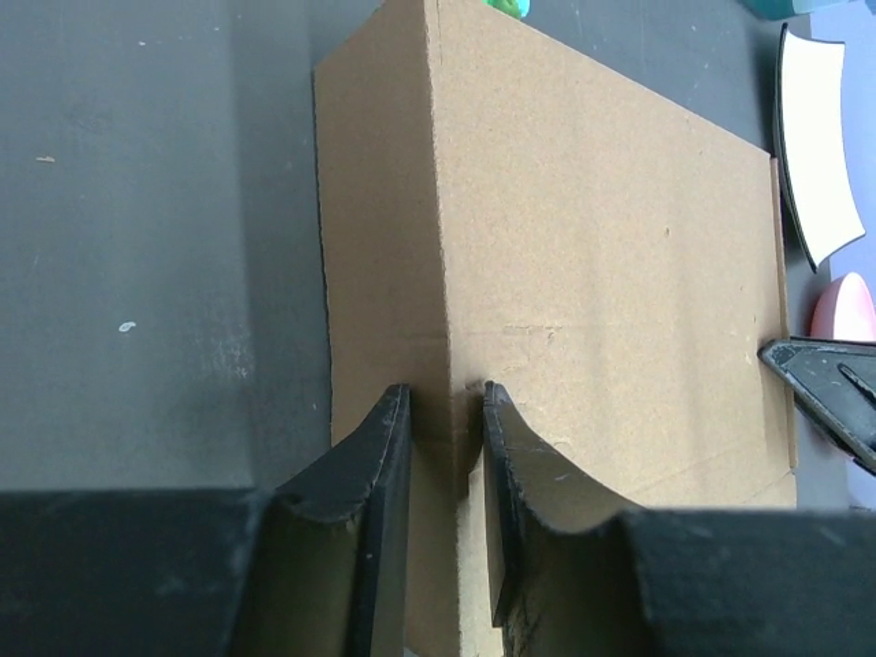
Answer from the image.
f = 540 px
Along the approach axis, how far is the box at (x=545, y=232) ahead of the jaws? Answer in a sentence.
The forward offset of the box at (x=545, y=232) from the gripper's fingertips along the approach axis is 1.8 inches.
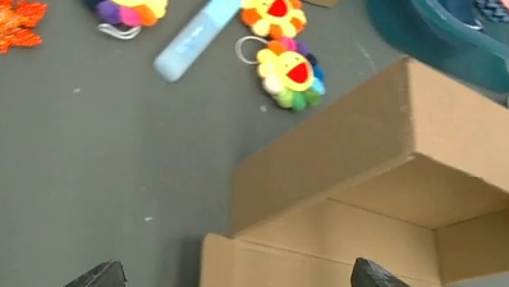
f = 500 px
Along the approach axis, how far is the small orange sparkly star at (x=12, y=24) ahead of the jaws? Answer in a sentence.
The forward offset of the small orange sparkly star at (x=12, y=24) from the gripper's fingertips along the approach axis is 9.2 inches.
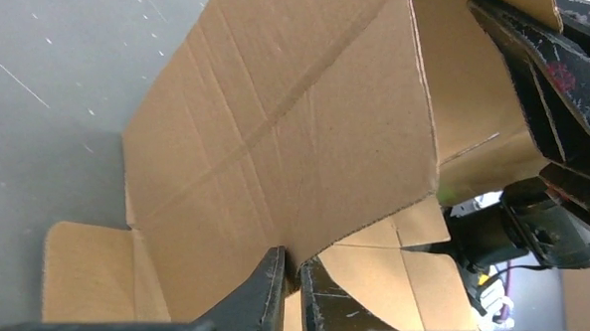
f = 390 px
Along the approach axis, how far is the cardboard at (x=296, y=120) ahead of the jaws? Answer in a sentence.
The forward offset of the cardboard at (x=296, y=120) from the gripper's fingertips along the approach axis is 0.9 inches.
